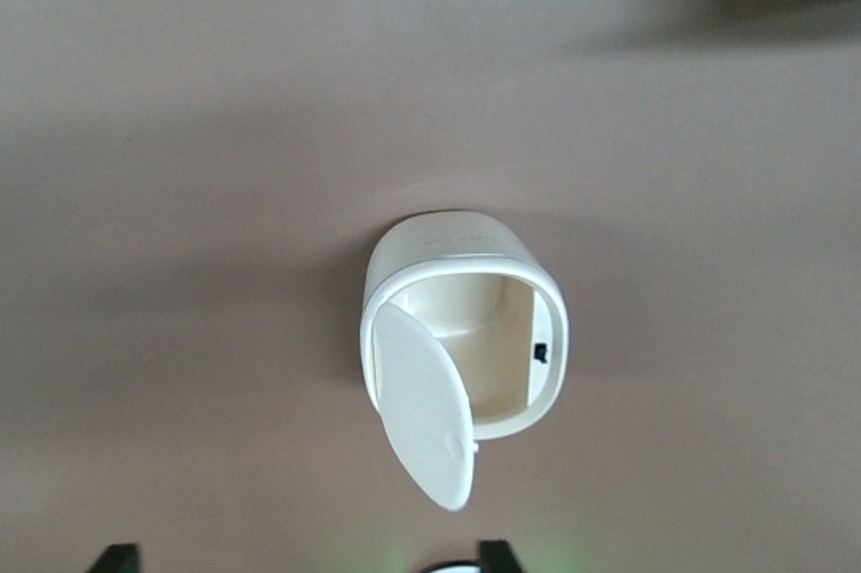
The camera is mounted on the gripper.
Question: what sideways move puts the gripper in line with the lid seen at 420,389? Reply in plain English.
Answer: The side offset from the fingertips to the lid seen at 420,389 works out to 4.8 cm to the right.

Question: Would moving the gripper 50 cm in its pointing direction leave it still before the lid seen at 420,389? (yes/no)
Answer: No.

